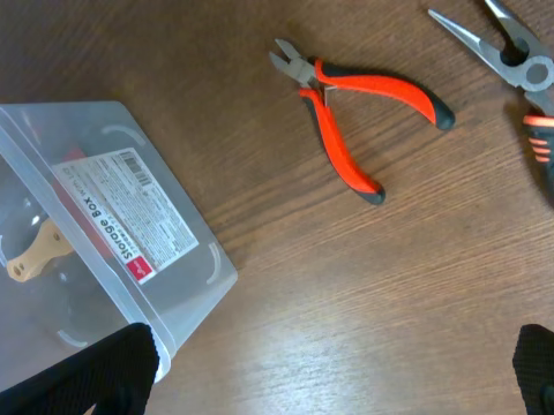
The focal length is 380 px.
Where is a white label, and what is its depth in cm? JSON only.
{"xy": [110, 183], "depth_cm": 23.2}
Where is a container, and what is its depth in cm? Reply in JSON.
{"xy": [97, 257], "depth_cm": 20.4}
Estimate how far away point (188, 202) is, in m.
0.290
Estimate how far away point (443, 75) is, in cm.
20.3
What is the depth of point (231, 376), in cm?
35.5
